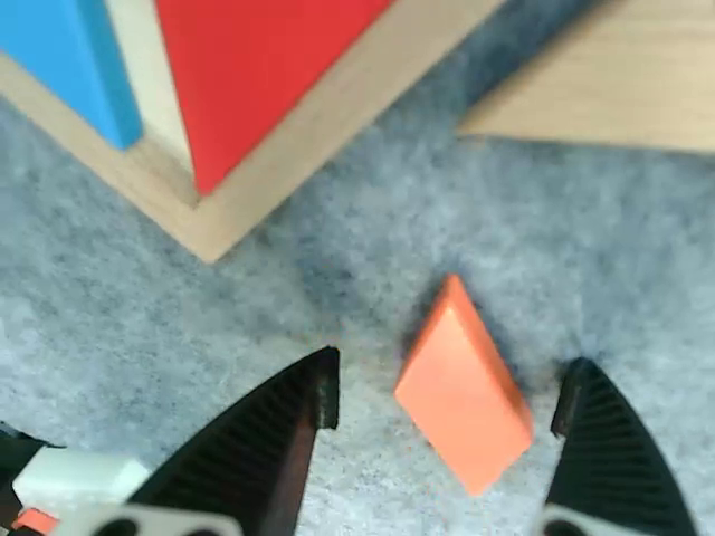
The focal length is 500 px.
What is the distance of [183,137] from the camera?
8.7cm

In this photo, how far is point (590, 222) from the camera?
8.4cm

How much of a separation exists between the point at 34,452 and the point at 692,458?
219mm

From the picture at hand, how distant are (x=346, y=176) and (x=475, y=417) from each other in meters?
0.06

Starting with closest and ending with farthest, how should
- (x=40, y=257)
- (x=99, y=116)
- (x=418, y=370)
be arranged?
(x=99, y=116) → (x=418, y=370) → (x=40, y=257)

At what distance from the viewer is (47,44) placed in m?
0.08

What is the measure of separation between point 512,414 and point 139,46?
97 millimetres

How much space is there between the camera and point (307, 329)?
12.0 cm

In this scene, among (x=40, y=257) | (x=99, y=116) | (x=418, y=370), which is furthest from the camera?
(x=40, y=257)

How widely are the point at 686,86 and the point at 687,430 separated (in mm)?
82

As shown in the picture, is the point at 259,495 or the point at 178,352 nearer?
the point at 259,495

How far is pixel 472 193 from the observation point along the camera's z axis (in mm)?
86

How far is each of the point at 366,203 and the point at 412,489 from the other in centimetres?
10.2

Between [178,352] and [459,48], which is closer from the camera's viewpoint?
[459,48]

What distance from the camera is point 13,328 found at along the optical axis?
0.500 ft

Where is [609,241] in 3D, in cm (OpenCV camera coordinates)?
(4.0, -0.4, 8.5)

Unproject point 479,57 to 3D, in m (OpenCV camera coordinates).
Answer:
(0.016, -0.030, 0.072)

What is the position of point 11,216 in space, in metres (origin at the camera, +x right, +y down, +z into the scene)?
(-0.085, -0.012, 0.119)

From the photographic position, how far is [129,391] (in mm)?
160

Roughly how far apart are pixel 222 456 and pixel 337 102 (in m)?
0.06

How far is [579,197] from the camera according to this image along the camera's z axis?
82mm

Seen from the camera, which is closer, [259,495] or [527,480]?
[259,495]

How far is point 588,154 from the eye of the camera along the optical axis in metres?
0.08
